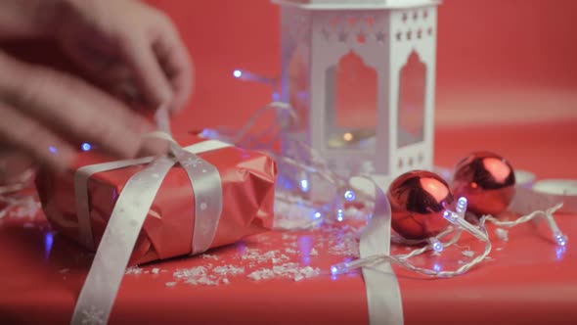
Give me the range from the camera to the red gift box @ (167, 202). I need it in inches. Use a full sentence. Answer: From where the picture was taken, the red gift box @ (167, 202) is about 29.2 in away.
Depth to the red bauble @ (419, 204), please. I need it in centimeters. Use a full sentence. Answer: Looking through the camera, the red bauble @ (419, 204) is about 77.9 cm away.
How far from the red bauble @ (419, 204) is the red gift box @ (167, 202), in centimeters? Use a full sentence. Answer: From the red gift box @ (167, 202) to the red bauble @ (419, 204) it is 15.6 cm.
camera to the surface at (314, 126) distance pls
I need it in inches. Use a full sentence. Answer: The camera sees the surface at (314, 126) at a depth of 35.2 in.
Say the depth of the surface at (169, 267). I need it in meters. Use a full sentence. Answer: The range from the camera to the surface at (169, 267) is 0.759 m.
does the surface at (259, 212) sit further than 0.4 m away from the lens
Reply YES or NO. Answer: YES
